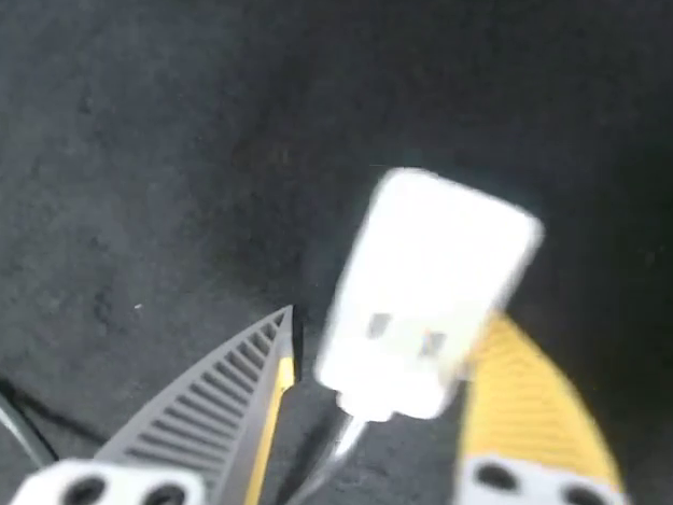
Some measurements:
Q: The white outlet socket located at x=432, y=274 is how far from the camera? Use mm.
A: 100 mm
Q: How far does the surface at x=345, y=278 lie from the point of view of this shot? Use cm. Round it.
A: 12 cm
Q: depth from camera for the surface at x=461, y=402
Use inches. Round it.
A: 5 in
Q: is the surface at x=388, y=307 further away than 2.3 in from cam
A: yes
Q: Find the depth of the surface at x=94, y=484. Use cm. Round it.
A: 7 cm
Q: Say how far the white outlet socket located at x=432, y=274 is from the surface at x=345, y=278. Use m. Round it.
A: 0.03 m
